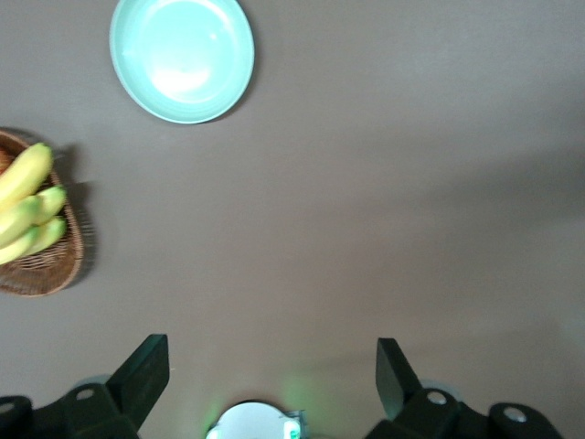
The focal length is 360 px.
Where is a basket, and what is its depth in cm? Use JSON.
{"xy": [43, 273], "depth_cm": 60.5}
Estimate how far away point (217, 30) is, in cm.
50.6
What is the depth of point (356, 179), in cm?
58.0
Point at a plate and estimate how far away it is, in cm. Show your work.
Location: (181, 52)
Edge pixels: (112, 61), (253, 61)
Size in the image = 253 - 112 = 141 px
Actual size ~ 19.8 cm
Distance from the camera = focal length * actual size / size in the image = 360 * 19.8 / 141 = 50.6 cm
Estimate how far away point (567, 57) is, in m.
0.534
